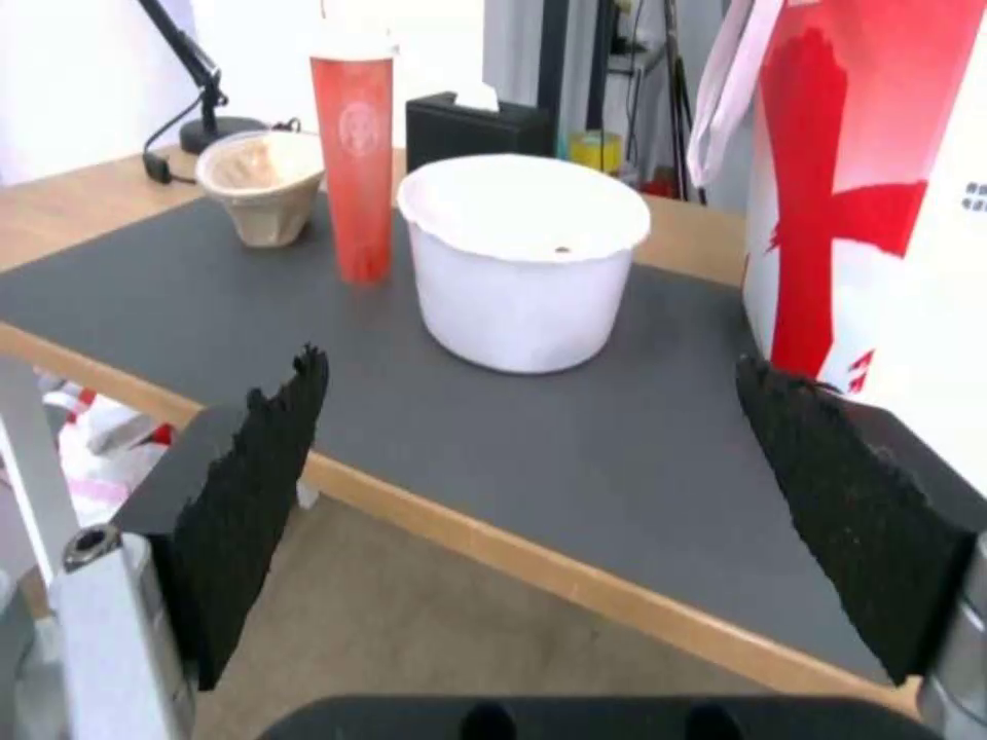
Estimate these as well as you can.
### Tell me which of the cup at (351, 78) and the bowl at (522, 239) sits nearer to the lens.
The cup.

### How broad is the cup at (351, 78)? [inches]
~2.5 inches.

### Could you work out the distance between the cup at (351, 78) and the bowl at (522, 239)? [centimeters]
~22.2 centimeters.

